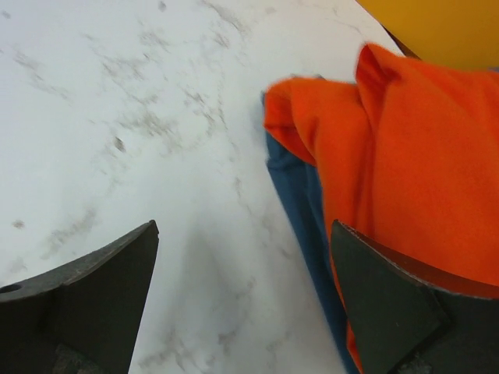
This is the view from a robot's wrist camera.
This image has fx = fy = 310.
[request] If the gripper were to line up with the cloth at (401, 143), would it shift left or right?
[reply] Looks like right.
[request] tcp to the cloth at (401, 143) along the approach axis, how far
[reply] Approximately 3.7 cm.
